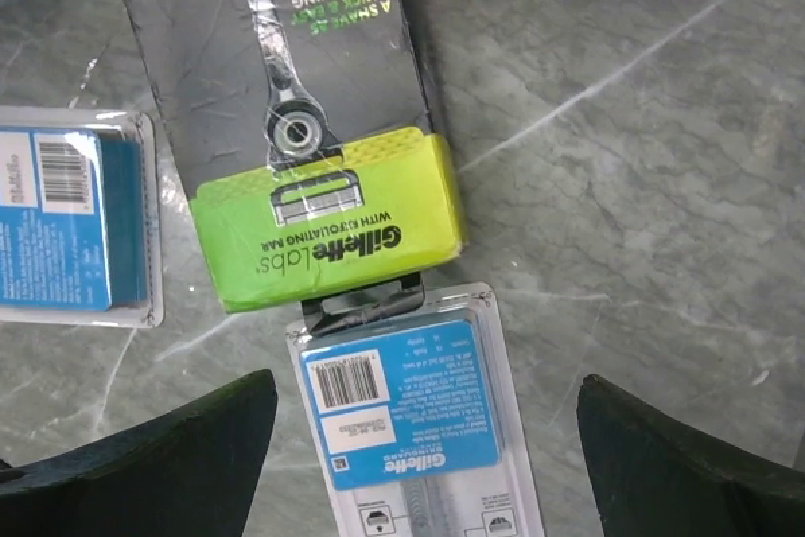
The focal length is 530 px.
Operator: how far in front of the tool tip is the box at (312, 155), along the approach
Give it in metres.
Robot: About 0.087 m.
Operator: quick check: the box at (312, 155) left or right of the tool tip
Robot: Left.
